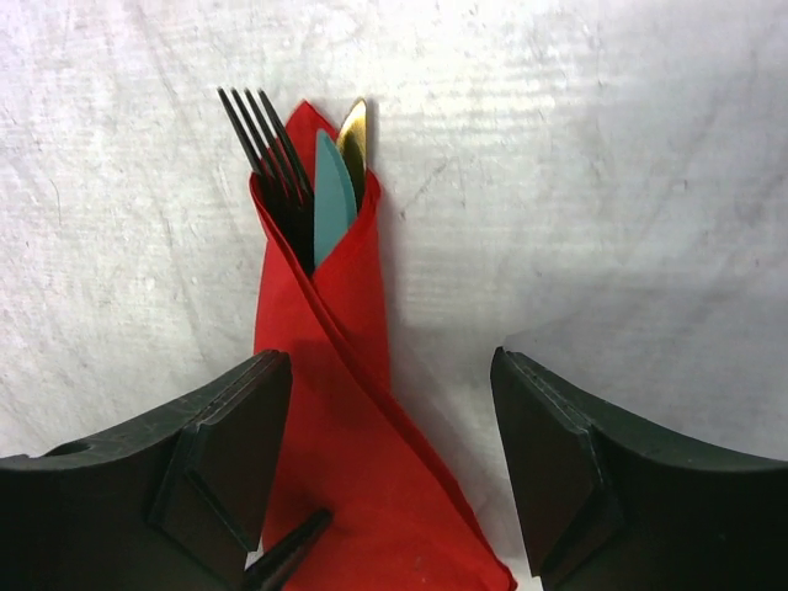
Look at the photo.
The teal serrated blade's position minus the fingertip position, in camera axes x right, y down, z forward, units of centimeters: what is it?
(-1.4, -4.7, -0.4)

